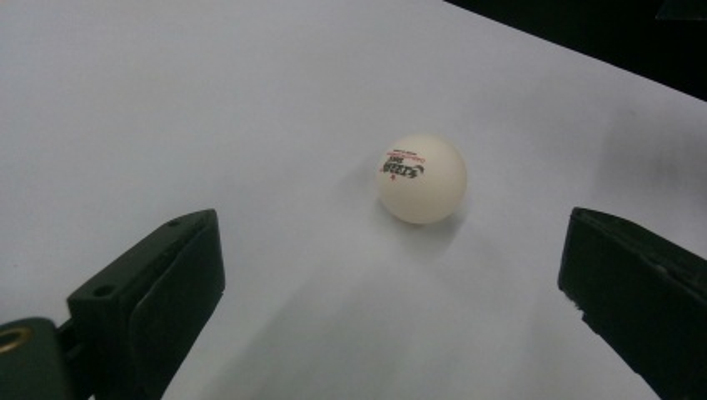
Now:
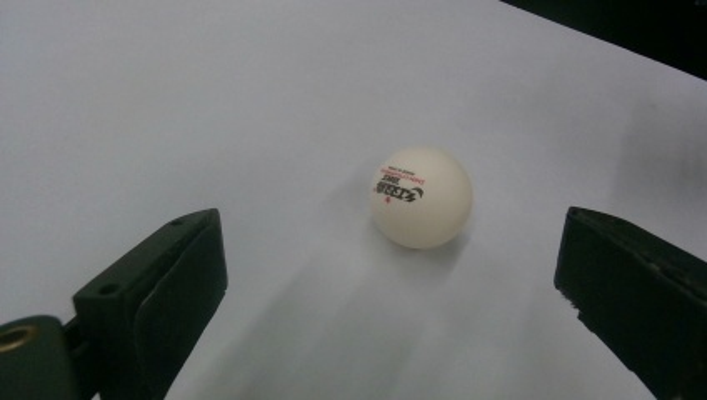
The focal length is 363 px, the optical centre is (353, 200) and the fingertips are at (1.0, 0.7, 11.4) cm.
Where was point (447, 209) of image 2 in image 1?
[445, 185]
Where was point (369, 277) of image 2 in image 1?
[376, 257]
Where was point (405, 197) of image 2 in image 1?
[408, 174]
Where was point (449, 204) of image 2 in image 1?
[446, 181]
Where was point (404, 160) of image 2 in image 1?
[407, 144]
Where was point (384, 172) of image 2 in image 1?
[389, 155]
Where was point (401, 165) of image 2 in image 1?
[404, 148]
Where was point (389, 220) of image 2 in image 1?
[394, 196]
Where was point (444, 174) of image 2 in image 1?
[442, 155]
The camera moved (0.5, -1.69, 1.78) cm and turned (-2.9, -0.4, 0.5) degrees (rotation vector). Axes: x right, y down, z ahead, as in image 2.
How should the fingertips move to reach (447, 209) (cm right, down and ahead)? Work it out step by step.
In image 1: (445, 185)
Lens distortion: small
With the camera's turn undone = (445, 185) rotated by (2.9, 0.4, -0.5) degrees = (448, 166)
Parallax in y = 166 − 209 = -43 px
Pixels from centre = 166 − 200 = -34 px
Depth = (focal length × move down − pixels from centre × move ahead) ÷ parallax = (363 × (-1.69) − (-34) × 1.78) ÷ (-43) = (-613.47 − (-60.52)) ÷ (-43) = -552.95 ÷ (-43) = 12.9 cm
Right of the camera = (x − centre x) × depth ÷ focal length = (447 − 353) × 12.9 ÷ 363 = 3.3 cm
Down from the camera = (y − centre y) × depth ÷ focal length = (209 − 200) × 12.9 ÷ 363 = 0.3 cm
Offset = (right, down, depth) − fingertips = (3.3, 0.3, 12.9) − (1.0, 0.7, 11.4) = (2.3, -0.4, 1.5) cm
Between the fingers? no
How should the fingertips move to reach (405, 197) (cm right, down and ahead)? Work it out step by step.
In image 1: (408, 174)
Lens distortion: small
With the camera's turn undone = (408, 174) rotated by (2.9, 0.4, -0.5) degrees = (411, 155)
Parallax in y = 155 − 197 = -42 px
Pixels from centre = 155 − 200 = -45 px
Depth = (focal length × move down − pixels from centre × move ahead) ÷ parallax = (363 × (-1.69) − (-45) × 1.78) ÷ (-42) = (-613.47 − (-80.1)) ÷ (-42) = -533.37 ÷ (-42) = 12.7 cm
Right of the camera = (x − centre x) × depth ÷ focal length = (405 − 353) × 12.7 ÷ 363 = 1.8 cm
Down from the camera = (y − centre y) × depth ÷ focal length = (197 − 200) × 12.7 ÷ 363 = -0.1 cm
Offset = (right, down, depth) − fingertips = (1.8, -0.1, 12.7) − (1.0, 0.7, 11.4) = (0.8, -0.8, 1.3) cm
Between the fingers? no
